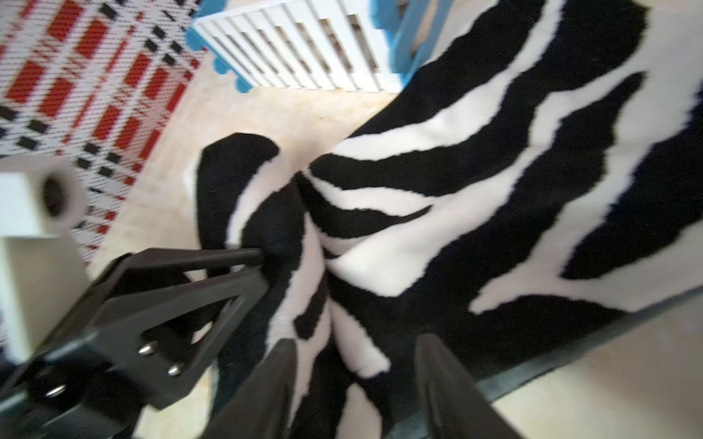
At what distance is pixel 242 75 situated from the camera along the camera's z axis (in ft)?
1.228

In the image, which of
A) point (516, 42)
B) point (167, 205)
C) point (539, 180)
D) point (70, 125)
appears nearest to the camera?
point (539, 180)

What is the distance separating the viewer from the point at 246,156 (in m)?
0.195

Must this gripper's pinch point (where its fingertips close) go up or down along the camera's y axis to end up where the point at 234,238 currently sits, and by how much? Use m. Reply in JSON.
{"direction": "up", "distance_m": 0.036}

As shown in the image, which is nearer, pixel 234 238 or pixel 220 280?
pixel 220 280

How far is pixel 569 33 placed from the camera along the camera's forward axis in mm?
187

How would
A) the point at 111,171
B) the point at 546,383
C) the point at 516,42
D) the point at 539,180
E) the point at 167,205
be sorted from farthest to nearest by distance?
the point at 111,171
the point at 167,205
the point at 516,42
the point at 539,180
the point at 546,383

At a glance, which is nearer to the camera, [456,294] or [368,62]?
[456,294]

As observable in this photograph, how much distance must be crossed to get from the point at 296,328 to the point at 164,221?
0.365 metres

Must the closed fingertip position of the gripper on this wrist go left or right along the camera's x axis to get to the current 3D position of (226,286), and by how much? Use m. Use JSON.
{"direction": "left", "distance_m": 0.076}

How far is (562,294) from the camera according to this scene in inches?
5.75

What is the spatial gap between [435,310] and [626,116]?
170mm

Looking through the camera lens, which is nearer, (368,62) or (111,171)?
(368,62)

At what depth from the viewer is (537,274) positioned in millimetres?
155

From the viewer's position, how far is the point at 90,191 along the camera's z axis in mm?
515

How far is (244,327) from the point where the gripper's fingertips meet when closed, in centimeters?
10.1

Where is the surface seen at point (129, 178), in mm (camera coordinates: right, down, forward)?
(-500, -82, 553)

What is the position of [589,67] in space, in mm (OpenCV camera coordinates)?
(172, -101, 177)

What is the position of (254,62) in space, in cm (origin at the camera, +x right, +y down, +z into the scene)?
(-13.2, -19.9, 33.8)

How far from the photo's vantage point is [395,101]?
24.0cm

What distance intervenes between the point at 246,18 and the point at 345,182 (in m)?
0.194

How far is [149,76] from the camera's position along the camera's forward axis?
0.527 m

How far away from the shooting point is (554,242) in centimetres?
15.5

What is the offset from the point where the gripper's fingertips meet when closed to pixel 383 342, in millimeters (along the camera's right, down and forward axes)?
(23, 35, 85)

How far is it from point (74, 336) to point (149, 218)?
385 millimetres

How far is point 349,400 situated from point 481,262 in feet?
0.423

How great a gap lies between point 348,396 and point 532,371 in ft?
0.384
